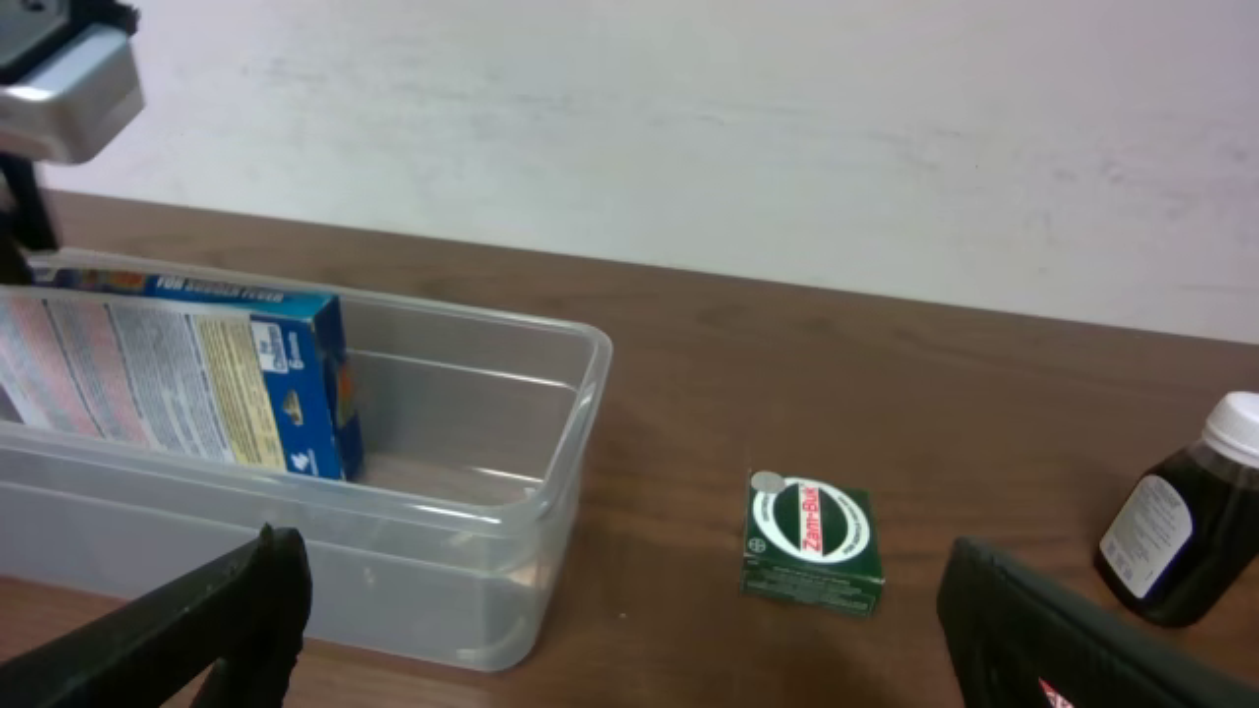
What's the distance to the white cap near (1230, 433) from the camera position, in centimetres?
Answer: 26.7
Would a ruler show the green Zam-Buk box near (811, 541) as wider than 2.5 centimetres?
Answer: yes
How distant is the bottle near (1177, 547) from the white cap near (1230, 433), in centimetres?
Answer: 5.6
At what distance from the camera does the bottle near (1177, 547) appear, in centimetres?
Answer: 28.3
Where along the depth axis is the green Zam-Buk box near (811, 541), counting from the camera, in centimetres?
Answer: 29.5
